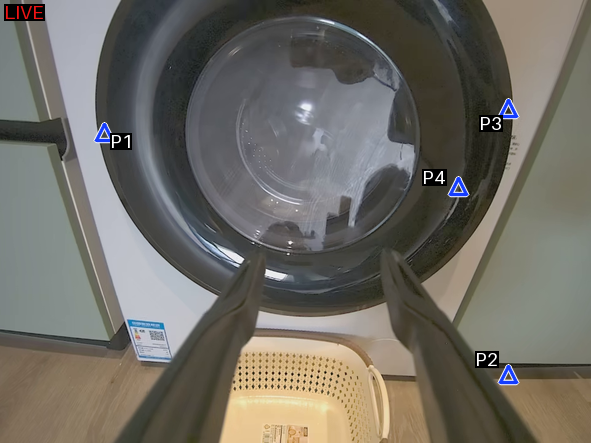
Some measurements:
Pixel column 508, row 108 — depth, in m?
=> approx. 0.294m
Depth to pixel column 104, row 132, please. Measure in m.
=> approx. 0.339m
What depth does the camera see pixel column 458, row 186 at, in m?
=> approx. 0.350m
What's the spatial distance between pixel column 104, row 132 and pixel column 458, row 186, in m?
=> approx. 0.411m
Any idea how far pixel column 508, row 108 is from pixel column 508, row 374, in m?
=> approx. 0.615m
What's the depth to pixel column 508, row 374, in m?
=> approx. 0.617m
